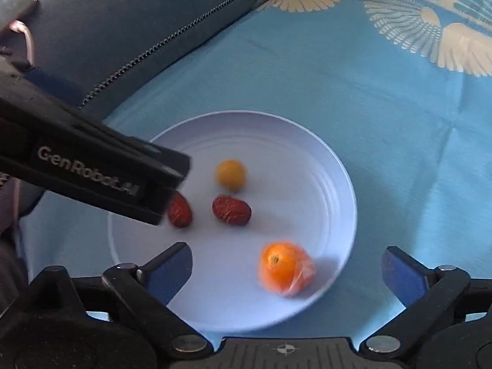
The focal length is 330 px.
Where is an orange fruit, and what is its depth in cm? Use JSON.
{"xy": [286, 268], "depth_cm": 20.9}
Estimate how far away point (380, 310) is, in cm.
22.3
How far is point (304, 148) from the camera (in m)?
0.291
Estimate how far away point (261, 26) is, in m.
0.435
